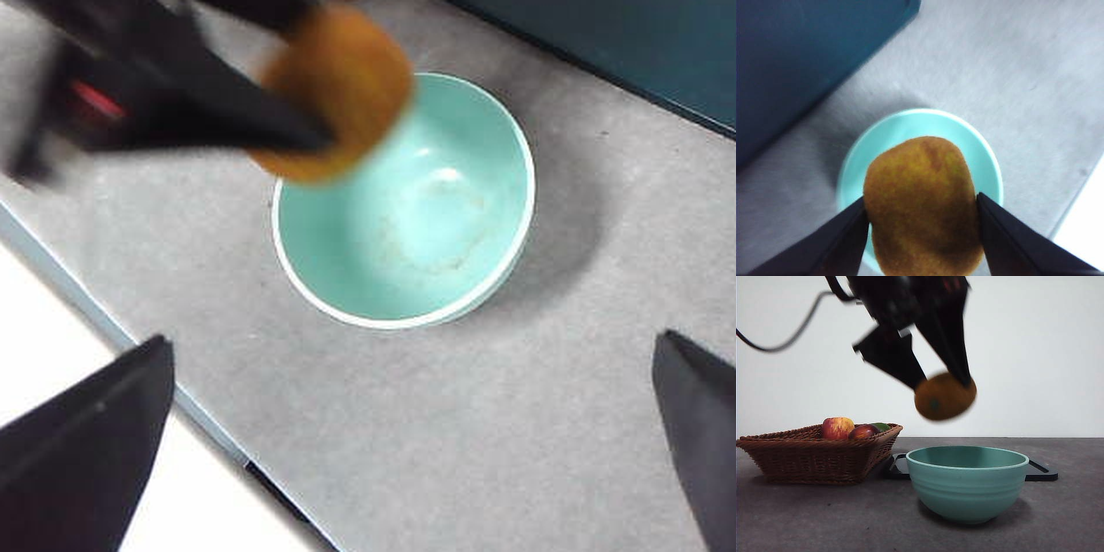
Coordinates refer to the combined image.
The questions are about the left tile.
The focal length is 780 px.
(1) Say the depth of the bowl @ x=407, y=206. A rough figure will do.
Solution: I'd estimate 40 cm.
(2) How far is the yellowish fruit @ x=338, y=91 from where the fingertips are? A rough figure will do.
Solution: I estimate 15 cm.
